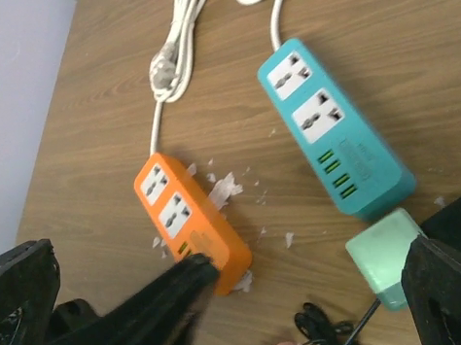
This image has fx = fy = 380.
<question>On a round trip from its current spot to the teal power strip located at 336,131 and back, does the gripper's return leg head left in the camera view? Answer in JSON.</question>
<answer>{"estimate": "yes"}</answer>
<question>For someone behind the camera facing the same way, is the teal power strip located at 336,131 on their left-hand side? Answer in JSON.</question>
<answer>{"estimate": "no"}</answer>
